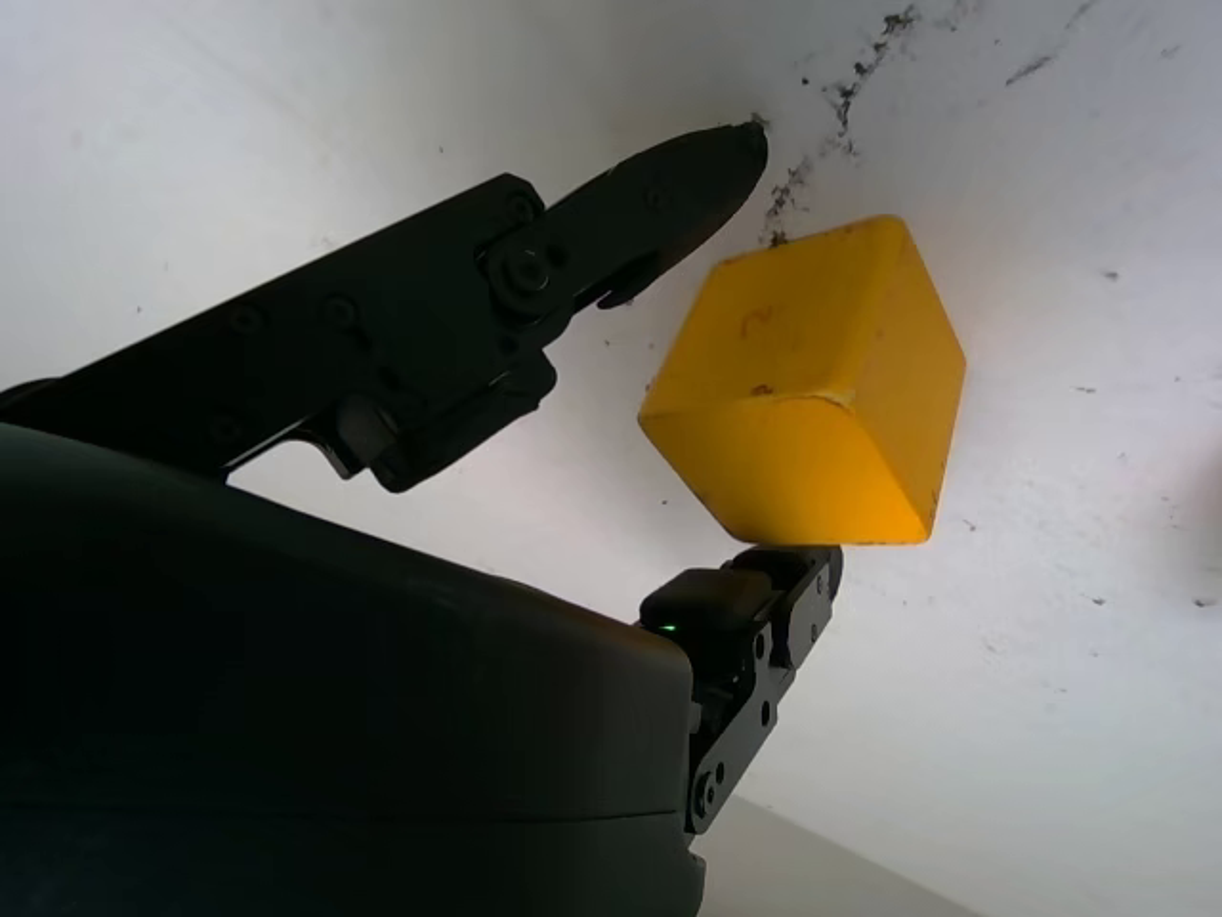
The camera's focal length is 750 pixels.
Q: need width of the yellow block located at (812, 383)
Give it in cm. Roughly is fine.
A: The yellow block located at (812, 383): about 7 centimeters.
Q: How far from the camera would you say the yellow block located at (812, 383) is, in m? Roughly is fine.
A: It's roughly 0.13 meters from the lens.
